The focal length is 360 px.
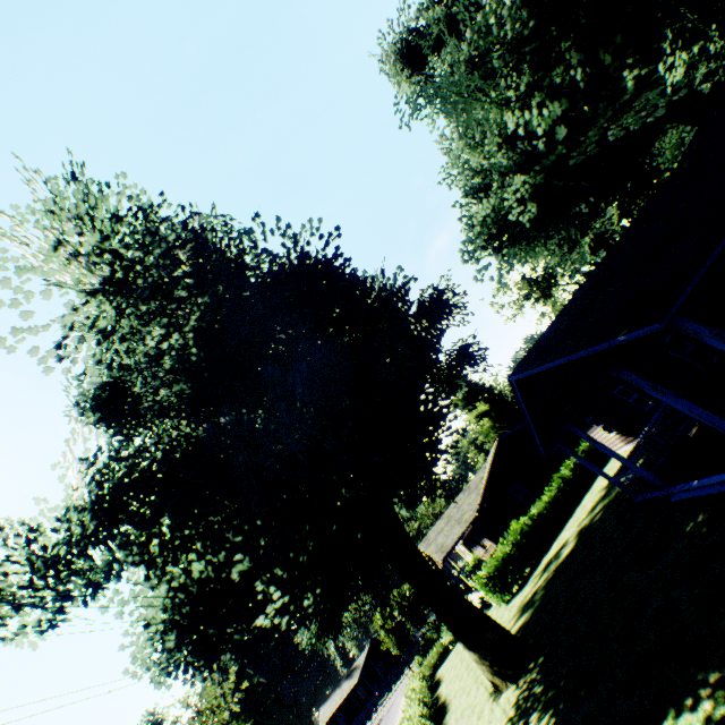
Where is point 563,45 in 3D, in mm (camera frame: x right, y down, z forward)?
(10496, -16527, 18922)

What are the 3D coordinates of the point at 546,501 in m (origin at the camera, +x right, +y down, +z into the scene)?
(13.02, 9.82, 25.64)

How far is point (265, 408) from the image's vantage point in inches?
484

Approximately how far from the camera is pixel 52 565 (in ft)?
29.1

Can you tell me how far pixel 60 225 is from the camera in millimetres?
13469

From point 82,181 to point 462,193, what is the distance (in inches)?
856

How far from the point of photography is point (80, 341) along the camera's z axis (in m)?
9.31

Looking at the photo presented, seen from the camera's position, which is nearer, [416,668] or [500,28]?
[500,28]

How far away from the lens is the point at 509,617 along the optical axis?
19953 mm

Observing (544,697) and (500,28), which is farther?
(500,28)

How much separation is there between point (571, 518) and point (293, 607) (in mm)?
19435

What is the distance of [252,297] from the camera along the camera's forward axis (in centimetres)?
1162

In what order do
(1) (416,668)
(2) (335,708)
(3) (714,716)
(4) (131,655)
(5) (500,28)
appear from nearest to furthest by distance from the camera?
(3) (714,716), (4) (131,655), (5) (500,28), (1) (416,668), (2) (335,708)

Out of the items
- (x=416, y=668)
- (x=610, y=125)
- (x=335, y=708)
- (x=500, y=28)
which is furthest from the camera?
(x=335, y=708)

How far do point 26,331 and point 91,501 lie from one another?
4612 millimetres

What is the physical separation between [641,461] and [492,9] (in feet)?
72.8

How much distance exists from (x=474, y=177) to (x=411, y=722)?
30937mm

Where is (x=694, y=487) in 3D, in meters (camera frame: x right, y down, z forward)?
(9.34, 3.52, 10.19)

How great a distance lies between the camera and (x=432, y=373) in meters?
24.4

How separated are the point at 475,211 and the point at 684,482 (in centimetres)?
2034

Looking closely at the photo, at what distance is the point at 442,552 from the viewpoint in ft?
89.7

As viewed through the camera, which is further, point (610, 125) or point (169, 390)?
point (610, 125)

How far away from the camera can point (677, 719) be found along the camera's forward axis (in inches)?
228
